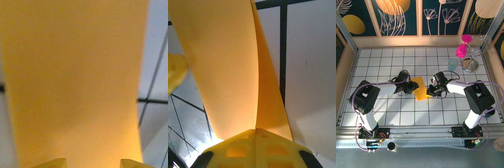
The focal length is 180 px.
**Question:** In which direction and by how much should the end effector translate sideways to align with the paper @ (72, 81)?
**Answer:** left: 1.1 centimetres

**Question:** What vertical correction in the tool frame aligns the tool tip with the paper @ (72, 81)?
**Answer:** up: 3.9 centimetres

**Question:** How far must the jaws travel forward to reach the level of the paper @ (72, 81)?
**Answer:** 2.2 centimetres

